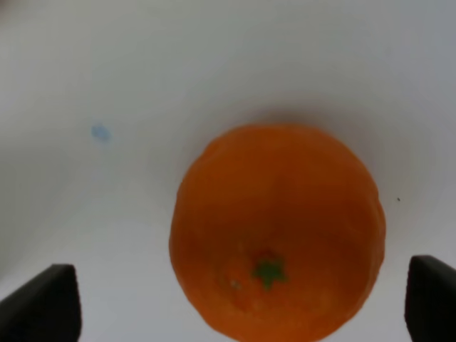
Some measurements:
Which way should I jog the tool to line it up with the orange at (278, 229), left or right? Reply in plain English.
Right, no doubt.

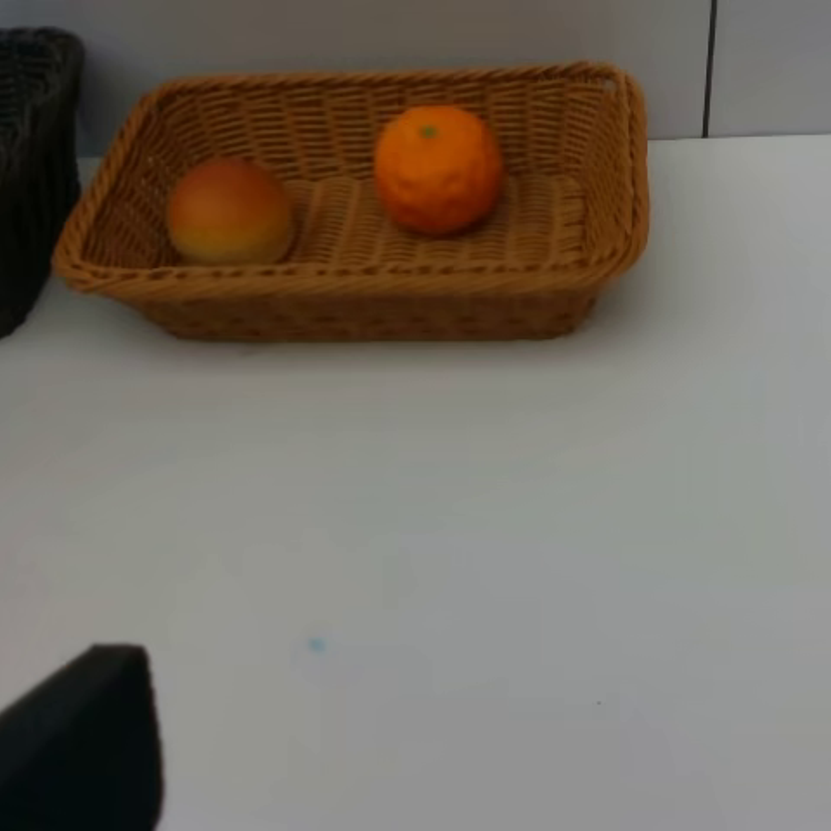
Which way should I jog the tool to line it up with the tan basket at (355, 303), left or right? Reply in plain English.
Left, no doubt.

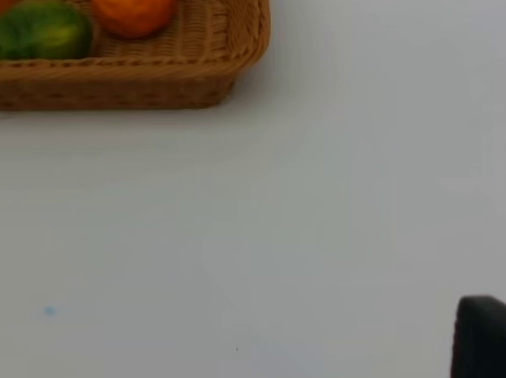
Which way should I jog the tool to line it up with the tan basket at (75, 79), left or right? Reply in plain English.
Left, no doubt.

